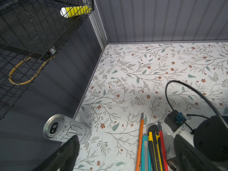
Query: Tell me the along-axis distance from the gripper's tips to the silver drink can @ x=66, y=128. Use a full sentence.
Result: Ignoring sideways offset, the silver drink can @ x=66, y=128 is ahead of the fingertips along the gripper's pointing direction by 0.107 metres.
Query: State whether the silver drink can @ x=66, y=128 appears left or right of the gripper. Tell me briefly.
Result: The silver drink can @ x=66, y=128 lies to the gripper's left.
